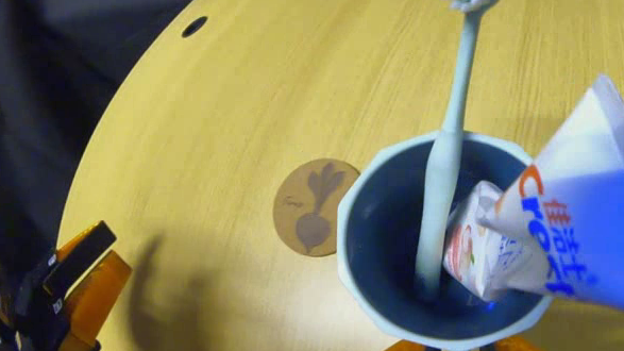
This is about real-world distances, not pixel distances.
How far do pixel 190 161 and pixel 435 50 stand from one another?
0.873ft

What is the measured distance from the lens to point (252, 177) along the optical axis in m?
0.295

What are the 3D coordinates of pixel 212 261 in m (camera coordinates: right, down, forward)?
(-0.094, 0.080, 0.288)

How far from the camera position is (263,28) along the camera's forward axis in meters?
0.392

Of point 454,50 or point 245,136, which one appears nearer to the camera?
point 454,50

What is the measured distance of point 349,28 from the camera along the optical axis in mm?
320

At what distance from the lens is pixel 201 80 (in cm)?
40.3

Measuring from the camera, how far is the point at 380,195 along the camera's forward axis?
0.401ft

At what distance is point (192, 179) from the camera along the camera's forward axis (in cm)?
33.6

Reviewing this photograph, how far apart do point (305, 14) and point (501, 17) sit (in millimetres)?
221

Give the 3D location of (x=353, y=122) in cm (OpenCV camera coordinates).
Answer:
(3.1, -4.7, 26.7)

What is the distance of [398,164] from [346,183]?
5.34 inches

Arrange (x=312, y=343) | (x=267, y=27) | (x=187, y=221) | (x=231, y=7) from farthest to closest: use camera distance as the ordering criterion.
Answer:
(x=231, y=7)
(x=267, y=27)
(x=187, y=221)
(x=312, y=343)

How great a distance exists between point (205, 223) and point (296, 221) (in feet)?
0.331

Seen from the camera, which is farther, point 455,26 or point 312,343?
point 455,26

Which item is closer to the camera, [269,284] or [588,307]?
[588,307]

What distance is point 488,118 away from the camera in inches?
8.47

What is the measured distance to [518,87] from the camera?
8.37 inches

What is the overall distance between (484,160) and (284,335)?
20.5 cm

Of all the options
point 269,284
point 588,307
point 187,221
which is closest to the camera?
point 588,307

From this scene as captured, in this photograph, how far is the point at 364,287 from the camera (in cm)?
10.1

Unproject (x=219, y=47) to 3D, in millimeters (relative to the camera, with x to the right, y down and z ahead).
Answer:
(-140, -186, 421)

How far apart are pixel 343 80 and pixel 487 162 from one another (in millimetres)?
206
